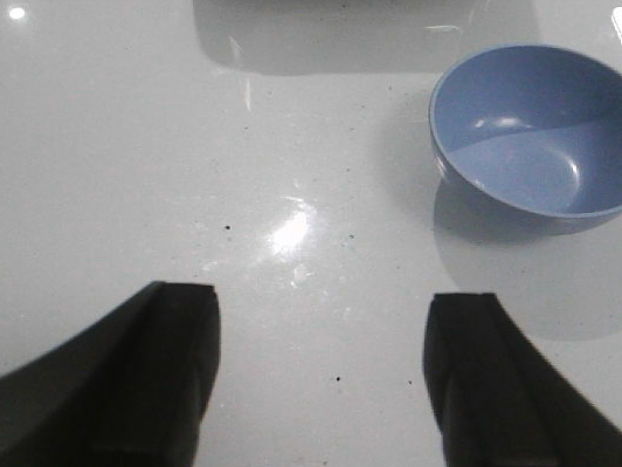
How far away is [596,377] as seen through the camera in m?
0.306

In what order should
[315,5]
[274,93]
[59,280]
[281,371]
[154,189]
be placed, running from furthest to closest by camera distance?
[315,5] → [274,93] → [154,189] → [59,280] → [281,371]

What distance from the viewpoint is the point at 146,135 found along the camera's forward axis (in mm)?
408

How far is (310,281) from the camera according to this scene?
1.122ft

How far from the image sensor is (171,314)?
0.345ft

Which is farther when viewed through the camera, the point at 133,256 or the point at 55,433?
the point at 133,256

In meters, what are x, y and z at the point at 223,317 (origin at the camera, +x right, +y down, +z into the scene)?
(-0.049, 0.048, 0.332)

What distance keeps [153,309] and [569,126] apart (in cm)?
35.0

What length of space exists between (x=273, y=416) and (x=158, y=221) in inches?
5.62

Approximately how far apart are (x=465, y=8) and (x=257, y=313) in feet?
1.033

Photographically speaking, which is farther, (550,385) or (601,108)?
(601,108)

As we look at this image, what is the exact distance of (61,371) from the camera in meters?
0.083

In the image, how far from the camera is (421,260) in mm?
347

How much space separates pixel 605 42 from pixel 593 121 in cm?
11.7

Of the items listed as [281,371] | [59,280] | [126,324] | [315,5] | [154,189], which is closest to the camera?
[126,324]

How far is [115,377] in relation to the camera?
8.9 cm

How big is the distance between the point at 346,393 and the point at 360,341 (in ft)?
0.098

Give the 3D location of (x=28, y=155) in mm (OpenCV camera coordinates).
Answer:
(-194, -54, 401)

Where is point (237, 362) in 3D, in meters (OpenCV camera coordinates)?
(-0.039, 0.069, 0.319)

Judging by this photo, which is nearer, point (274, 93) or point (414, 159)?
point (414, 159)

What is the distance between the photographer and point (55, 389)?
0.079 m

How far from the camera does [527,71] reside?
373 mm

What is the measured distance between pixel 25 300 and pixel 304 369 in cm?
16.8
